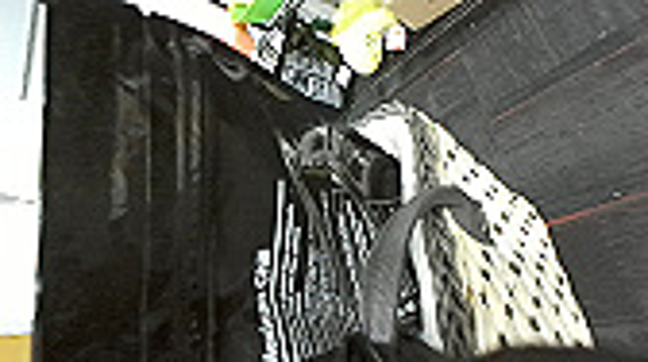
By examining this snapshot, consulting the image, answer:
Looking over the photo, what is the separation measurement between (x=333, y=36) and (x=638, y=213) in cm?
90.0

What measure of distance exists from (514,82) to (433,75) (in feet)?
0.921

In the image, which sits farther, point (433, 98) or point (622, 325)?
point (433, 98)

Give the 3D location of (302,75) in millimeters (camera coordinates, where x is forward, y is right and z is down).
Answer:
(1082, -39, -351)

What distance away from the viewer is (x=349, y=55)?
3.472ft

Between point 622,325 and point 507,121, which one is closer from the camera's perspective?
point 622,325

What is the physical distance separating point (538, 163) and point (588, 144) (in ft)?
0.352

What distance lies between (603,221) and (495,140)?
32.0cm

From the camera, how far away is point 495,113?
951 mm

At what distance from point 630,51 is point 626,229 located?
0.392 m

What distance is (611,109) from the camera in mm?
741

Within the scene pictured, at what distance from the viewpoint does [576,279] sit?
72.7cm

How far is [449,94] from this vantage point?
42.63 inches

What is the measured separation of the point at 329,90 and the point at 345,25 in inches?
7.90

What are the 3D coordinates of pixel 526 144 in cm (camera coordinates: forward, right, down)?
(87.0, 54.9, -10.3)

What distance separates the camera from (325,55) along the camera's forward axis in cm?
111.1

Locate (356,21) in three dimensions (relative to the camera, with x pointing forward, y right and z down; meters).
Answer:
(0.986, 0.123, -0.479)

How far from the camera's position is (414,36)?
1009 millimetres

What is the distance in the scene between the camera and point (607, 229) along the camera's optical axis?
0.706 m

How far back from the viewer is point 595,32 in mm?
793

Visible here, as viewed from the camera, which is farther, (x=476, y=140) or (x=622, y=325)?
(x=476, y=140)
